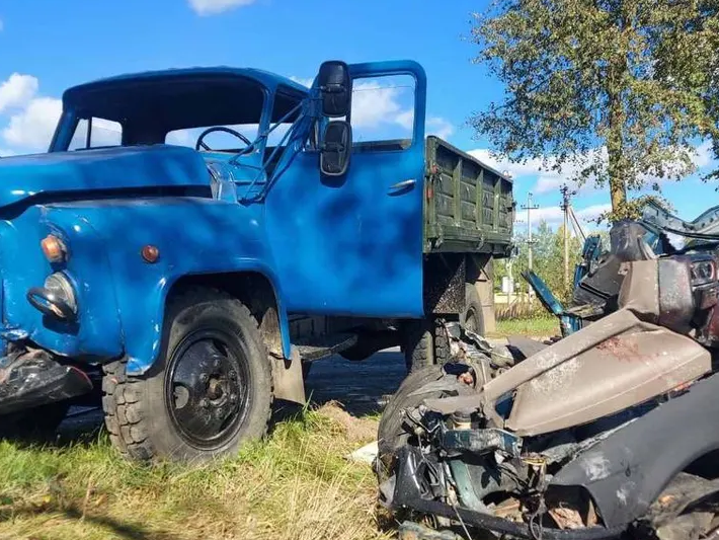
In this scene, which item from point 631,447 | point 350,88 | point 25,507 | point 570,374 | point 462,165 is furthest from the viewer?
point 462,165

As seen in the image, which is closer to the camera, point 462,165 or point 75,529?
point 75,529

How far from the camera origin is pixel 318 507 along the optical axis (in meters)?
3.55

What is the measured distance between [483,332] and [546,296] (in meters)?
3.42

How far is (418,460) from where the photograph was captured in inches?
118

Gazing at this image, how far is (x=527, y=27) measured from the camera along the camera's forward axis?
542 inches

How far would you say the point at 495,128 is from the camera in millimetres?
15503

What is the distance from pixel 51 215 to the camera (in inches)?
146

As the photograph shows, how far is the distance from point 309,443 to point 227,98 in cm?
256

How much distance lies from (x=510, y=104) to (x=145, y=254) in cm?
1215

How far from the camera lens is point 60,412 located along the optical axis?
5.01 meters

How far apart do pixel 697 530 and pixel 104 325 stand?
8.95ft

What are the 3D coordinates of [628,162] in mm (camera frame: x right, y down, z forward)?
(4743, -1873, 13763)

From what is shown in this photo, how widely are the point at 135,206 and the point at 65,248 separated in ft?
1.64

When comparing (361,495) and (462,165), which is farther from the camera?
(462,165)

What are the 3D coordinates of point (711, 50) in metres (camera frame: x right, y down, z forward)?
(6.13, -3.80, 13.75)

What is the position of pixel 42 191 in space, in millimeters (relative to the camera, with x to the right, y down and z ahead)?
(-1566, -380, 3796)

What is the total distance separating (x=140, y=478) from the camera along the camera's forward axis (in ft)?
12.7

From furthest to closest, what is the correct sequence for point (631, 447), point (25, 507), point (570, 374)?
point (25, 507)
point (570, 374)
point (631, 447)

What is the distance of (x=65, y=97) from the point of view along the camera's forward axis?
5.74 meters

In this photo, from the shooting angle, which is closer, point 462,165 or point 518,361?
point 518,361

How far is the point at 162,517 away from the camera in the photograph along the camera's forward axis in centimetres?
351

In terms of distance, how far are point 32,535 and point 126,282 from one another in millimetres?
1262
